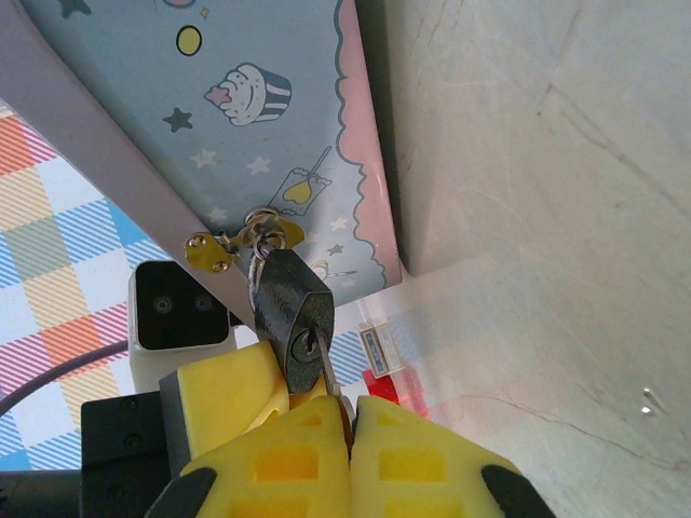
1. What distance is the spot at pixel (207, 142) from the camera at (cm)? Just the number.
10.9
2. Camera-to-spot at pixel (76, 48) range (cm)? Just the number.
8.3
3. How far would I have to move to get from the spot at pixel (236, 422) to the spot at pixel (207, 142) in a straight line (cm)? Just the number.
7.6
